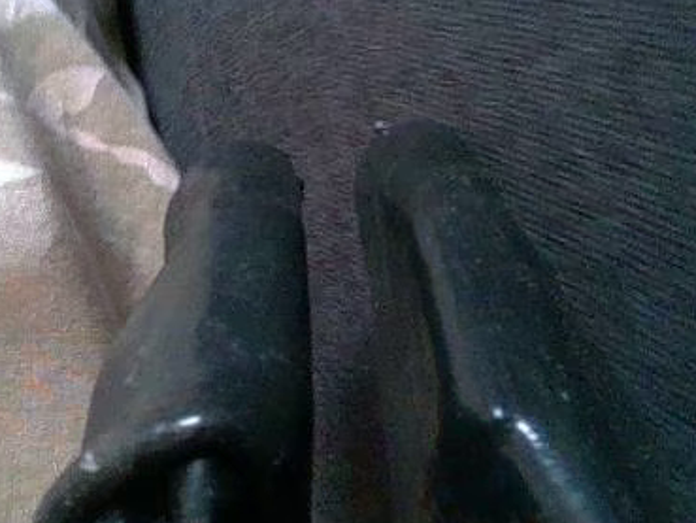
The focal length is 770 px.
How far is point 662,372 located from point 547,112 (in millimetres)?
41

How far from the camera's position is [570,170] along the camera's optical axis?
0.371ft

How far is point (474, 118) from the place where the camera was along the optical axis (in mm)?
125

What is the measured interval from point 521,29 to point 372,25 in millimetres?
32

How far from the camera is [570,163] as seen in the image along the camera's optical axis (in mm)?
113

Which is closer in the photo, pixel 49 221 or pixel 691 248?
pixel 691 248

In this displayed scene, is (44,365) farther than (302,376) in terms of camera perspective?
Yes

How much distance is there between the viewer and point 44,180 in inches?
5.11

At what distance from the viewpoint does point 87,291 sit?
0.424ft

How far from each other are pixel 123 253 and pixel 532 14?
0.090 m

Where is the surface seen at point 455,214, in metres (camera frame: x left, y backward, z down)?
(-0.012, -0.083, -0.005)

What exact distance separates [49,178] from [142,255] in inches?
1.11

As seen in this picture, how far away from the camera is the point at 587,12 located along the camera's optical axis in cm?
11.5

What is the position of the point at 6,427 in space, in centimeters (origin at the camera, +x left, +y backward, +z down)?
(5.2, -11.5, 2.6)

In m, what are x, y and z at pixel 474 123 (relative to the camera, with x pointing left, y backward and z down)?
(-0.020, -0.125, -0.022)

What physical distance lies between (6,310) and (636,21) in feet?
0.347

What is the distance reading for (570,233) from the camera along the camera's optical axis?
112 millimetres

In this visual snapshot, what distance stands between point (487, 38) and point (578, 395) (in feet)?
0.262

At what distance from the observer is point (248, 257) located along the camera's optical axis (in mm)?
66

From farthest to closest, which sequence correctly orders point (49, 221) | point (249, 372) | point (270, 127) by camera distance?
1. point (270, 127)
2. point (49, 221)
3. point (249, 372)

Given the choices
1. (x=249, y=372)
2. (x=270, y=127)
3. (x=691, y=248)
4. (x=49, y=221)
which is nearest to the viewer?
(x=249, y=372)

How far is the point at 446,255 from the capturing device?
2.88 inches

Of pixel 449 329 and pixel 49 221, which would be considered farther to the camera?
pixel 49 221
